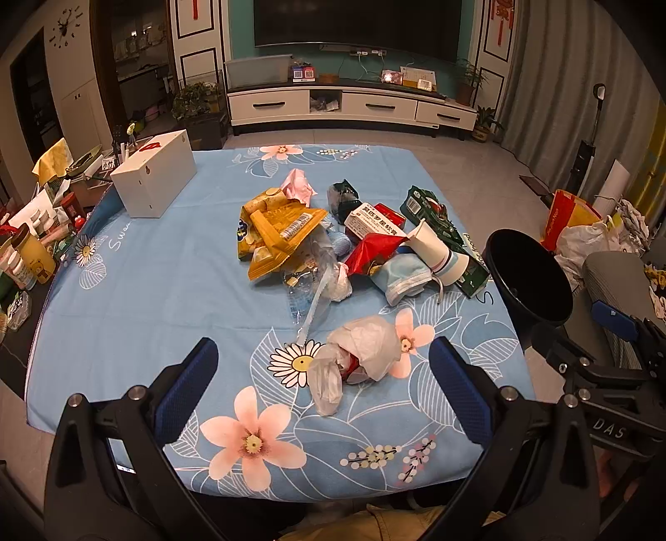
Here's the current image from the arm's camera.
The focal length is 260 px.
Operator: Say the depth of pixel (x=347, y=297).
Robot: 32.7 centimeters
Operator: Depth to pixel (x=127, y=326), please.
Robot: 28.0 centimeters
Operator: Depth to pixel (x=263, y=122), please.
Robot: 171.9 centimeters
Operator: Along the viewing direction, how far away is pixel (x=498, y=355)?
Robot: 26.7 centimeters
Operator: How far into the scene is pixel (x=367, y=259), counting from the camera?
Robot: 30.3 centimeters
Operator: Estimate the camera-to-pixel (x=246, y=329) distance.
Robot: 29.4 centimeters
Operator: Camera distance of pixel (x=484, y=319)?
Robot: 30.1 centimeters
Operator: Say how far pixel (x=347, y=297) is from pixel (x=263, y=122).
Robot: 187.3 centimeters
